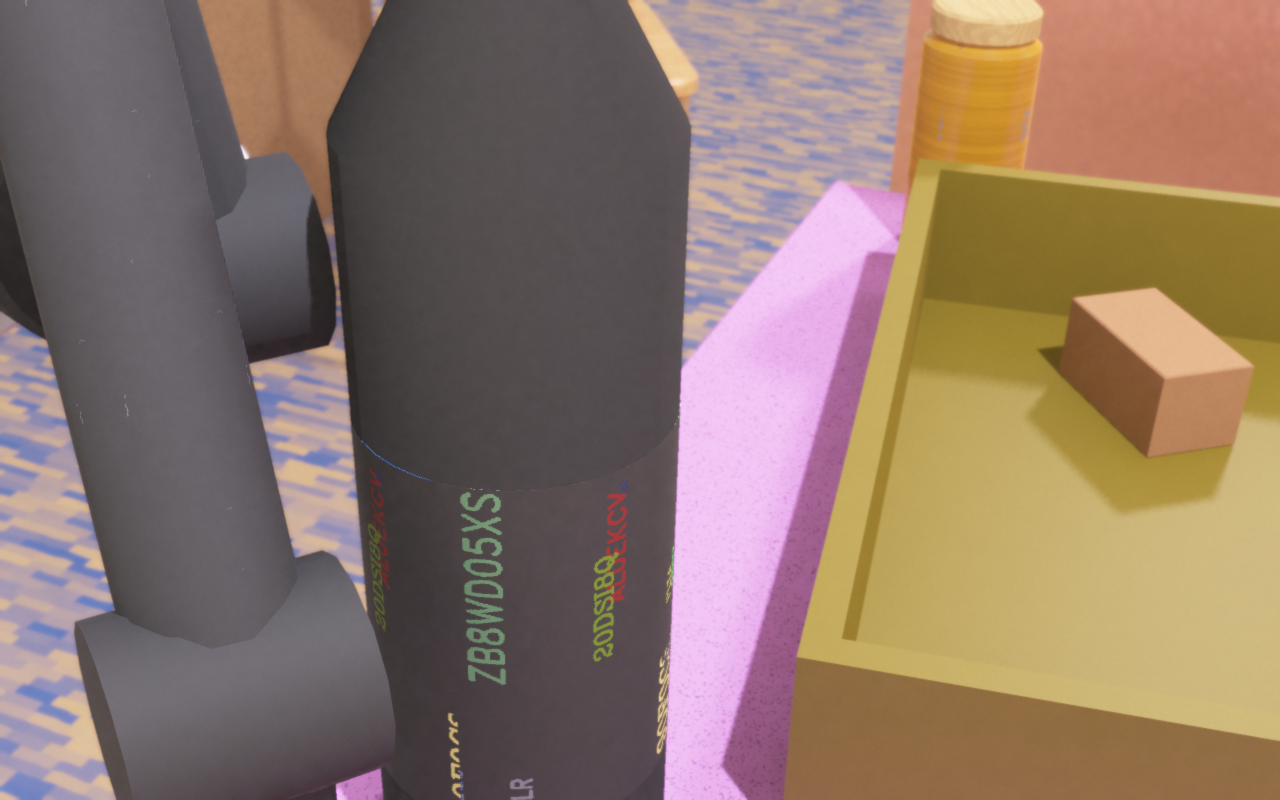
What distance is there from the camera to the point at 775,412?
71.4 centimetres

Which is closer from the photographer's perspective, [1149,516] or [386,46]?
[386,46]

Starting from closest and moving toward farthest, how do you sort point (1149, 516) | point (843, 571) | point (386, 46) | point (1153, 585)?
point (386, 46), point (843, 571), point (1153, 585), point (1149, 516)

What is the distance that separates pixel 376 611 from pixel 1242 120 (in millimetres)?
810

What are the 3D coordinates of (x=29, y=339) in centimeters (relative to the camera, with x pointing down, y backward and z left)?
(-9.6, -245.6, 96.4)

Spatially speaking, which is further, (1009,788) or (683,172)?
(1009,788)

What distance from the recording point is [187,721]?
1.085ft

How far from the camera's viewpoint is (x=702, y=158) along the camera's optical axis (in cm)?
317.0

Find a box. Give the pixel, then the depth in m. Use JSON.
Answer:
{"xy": [1155, 372], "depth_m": 0.667}

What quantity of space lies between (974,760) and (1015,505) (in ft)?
0.694

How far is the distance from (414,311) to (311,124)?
8.212ft

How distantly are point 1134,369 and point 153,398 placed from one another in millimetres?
475

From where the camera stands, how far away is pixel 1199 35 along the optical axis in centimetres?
102.1

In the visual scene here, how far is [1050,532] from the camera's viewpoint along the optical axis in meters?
0.632

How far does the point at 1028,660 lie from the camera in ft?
1.845

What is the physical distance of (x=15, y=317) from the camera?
0.455 meters

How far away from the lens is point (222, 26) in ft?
8.093

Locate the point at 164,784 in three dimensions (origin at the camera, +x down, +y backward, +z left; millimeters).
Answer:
(82, -330, 101)
